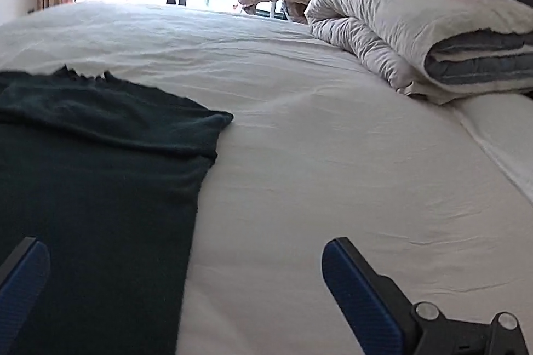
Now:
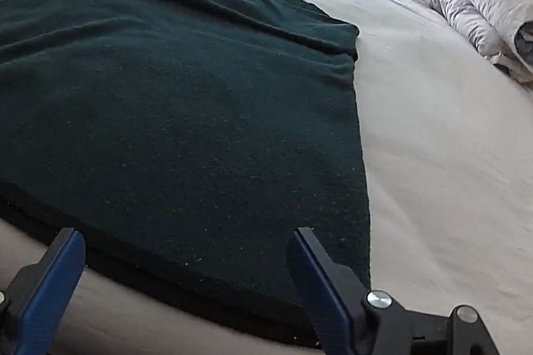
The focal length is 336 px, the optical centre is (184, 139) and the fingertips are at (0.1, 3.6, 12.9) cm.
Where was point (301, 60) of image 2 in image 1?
[147, 179]
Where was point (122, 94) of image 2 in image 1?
out of view
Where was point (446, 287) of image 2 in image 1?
out of view
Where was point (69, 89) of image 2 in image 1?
out of view
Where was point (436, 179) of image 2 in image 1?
[286, 280]
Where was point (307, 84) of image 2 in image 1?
[146, 208]
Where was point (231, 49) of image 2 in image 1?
[78, 181]
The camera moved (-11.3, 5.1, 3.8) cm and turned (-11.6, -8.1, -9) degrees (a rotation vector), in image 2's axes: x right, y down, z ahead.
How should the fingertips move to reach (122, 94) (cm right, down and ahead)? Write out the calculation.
In image 1: out of view, so can't triangulate
Estimated depth ≈ 24.5 cm
Right of the camera = (x − centre x) × depth ÷ focal length = (122 − 184) × 24.5 ÷ 336 = -4.5 cm
Down from the camera = (y − centre y) × depth ÷ focal length = (94 − 139) × 24.5 ÷ 336 = -3.3 cm
From the fingertips = (right, down, depth) − fingertips = (-4.5, -3.3, 24.5) − (0.1, 3.6, 12.9) = (-4.6, -6.9, 11.6) cm
Between the fingers? no
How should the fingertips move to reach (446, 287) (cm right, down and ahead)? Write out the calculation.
In image 1: out of view, so can't triangulate
Estimated depth ≈ 16.1 cm
Right of the camera ≈ 18.0 cm
Down from the camera ≈ 10.2 cm
From the fingertips = (right, down, depth) − fingertips = (18.0, 10.2, 16.1) − (0.1, 3.6, 12.9) = (17.9, 6.6, 3.2) cm
Between the fingers? no
